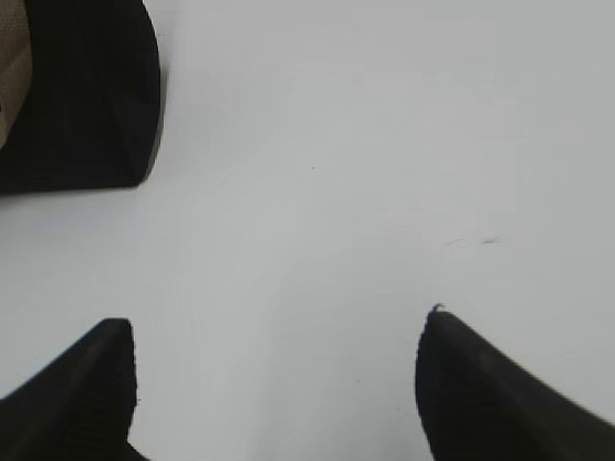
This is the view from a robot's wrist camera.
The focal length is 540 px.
The remaining forward travel before the fingers are even with the bag seen at (71, 100) is 27cm.
With respect to the fingers, the bag seen at (71, 100) is located on the left.
To be aimed dead at the bag seen at (71, 100), I should move in my camera view up.
